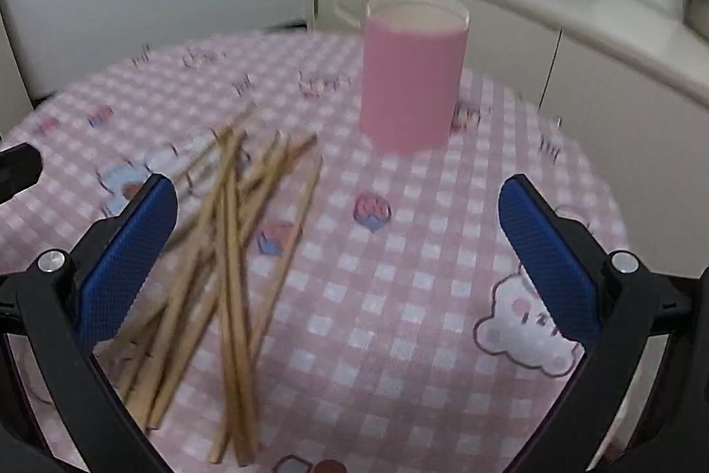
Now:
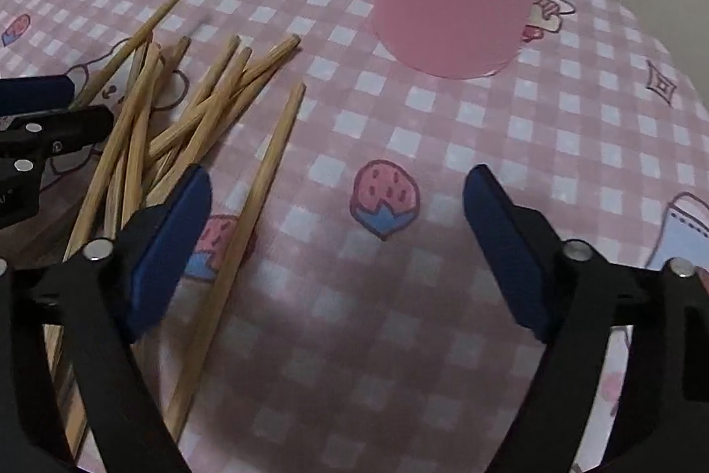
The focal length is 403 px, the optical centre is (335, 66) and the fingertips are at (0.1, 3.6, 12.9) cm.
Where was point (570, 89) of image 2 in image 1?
[482, 154]
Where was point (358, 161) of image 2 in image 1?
[355, 194]
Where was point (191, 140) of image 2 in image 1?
[263, 183]
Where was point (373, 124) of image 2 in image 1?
[363, 176]
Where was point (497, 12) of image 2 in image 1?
[431, 117]
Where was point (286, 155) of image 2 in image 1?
[316, 192]
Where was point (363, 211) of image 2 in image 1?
[360, 217]
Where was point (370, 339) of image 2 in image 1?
[370, 277]
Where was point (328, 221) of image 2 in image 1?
[342, 222]
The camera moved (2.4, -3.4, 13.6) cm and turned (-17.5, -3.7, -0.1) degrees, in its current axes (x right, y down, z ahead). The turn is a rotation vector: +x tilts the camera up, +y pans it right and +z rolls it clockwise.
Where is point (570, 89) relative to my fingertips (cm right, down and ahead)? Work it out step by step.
Same point in image 1: (482, 154)
Lens distortion: too large to triangulate
Depth by eye ≈ 17.6 cm
Right of the camera ≈ 11.7 cm
Down from the camera ≈ 1.1 cm
From the fingertips = (right, down, depth) - fingertips = (11.7, 1.1, 17.6) - (0.1, 3.6, 12.9) = (11.6, -2.5, 4.7) cm
Between the fingers? no
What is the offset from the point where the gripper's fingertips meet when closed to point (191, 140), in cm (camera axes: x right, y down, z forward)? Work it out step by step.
Same point in image 1: (263, 183)
Lens distortion: small
Corrected for the turn = (263, 183) rotated by (17.5, 3.7, 0.1) degrees = (292, 56)
Shift in x = 292 - 191 = 101 px
Pixels from centre = 292 - 335 = -43 px
Depth = (focal length * move right - pixels from centre * move ahead) / shift = (403 * 2.4 - (-43) * 13.6) / 101 = (967.2 - (-584.8)) / 101 = 1552 / 101 = 15.4 cm
Right of the camera ≈ -5.8 cm
Down from the camera ≈ 3.0 cm
From the fingertips = (right, down, depth) - fingertips = (-5.8, 3.0, 15.4) - (0.1, 3.6, 12.9) = (-5.9, -0.6, 2.5) cm
Between the fingers? no
